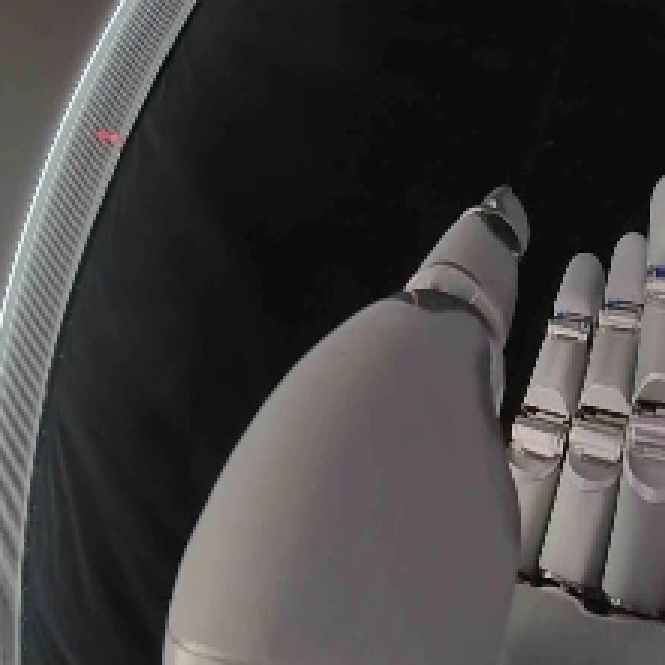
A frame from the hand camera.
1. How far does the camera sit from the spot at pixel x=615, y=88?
I'd estimate 454 millimeters.
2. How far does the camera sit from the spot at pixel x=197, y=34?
I'd estimate 1112 millimeters.
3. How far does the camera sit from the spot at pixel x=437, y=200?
I'd estimate 567 millimeters.
